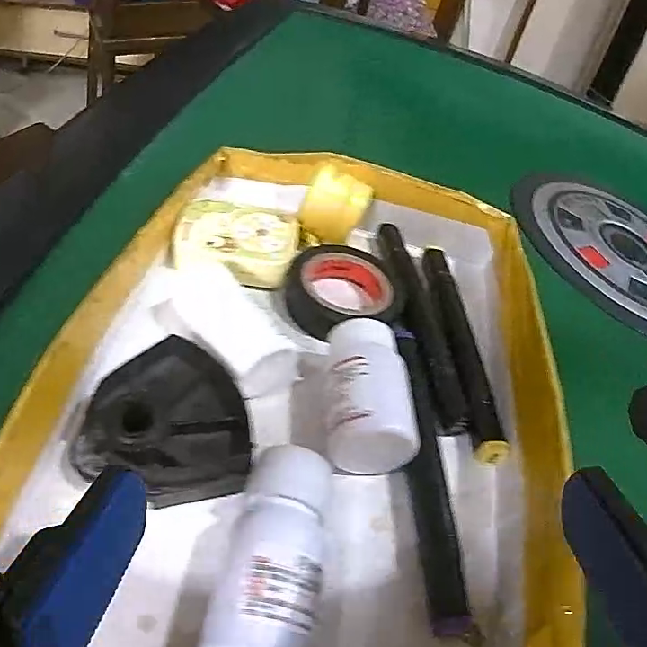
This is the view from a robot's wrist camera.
[request] Which has less clearance from the photo's bottom edge, the white bottle located at (260, 621) or the yellow tape roll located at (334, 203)?
[reply] the white bottle
[request] Judging sizes from this photo as if everything were the same distance away, would you underestimate or overestimate the size of the yellow tape roll relative to the white bottle located at (260, 621)?
[reply] underestimate
[request] Which statement about distance from the camera is true: the white bottle located at (260, 621) is nearer or the yellow tape roll is nearer?
[reply] the white bottle is nearer
